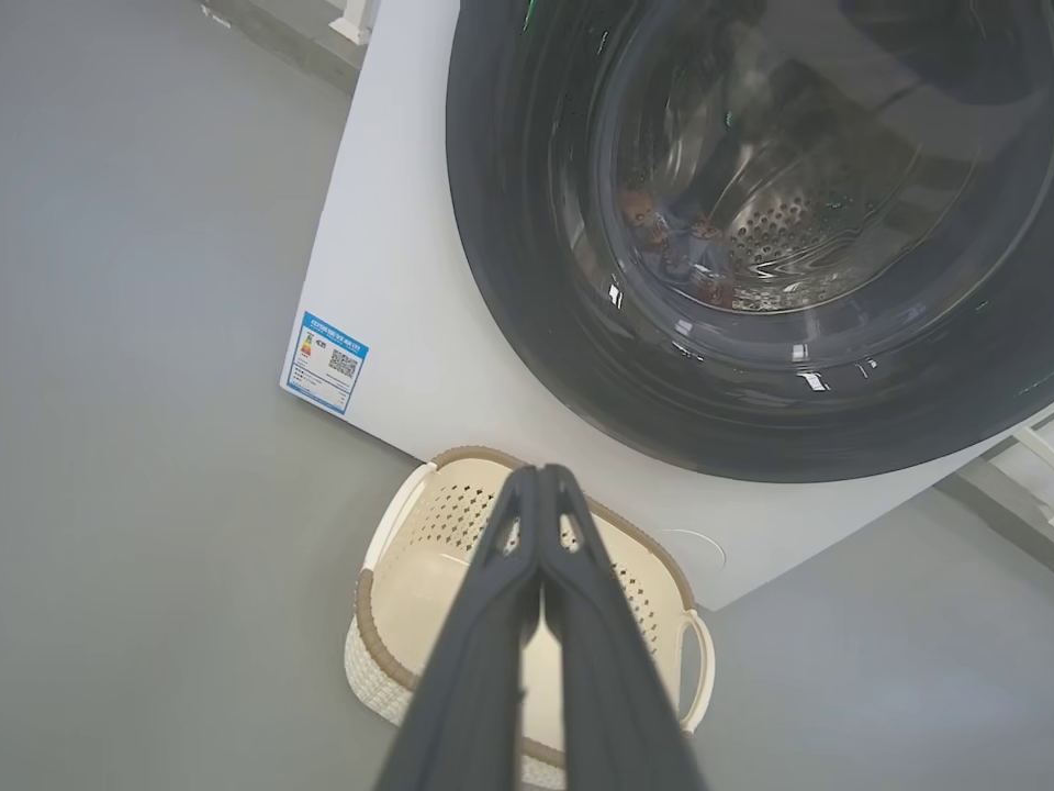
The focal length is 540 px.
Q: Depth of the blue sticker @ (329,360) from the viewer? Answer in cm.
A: 53.2
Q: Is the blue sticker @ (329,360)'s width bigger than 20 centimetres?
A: No.
